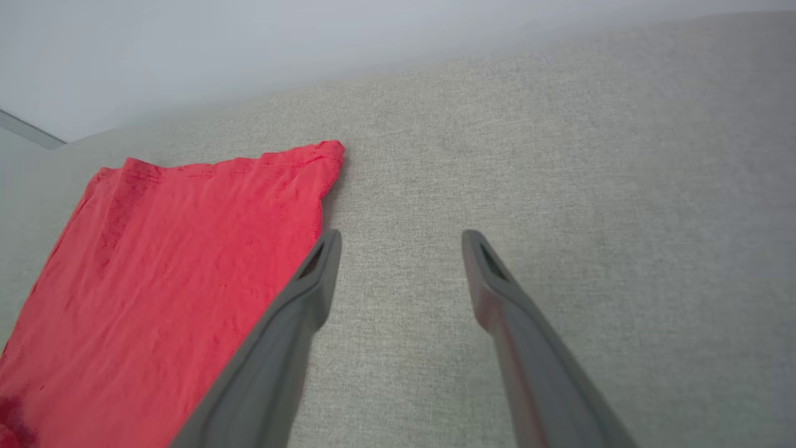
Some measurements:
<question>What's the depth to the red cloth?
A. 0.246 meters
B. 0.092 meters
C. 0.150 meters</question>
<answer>A. 0.246 meters</answer>
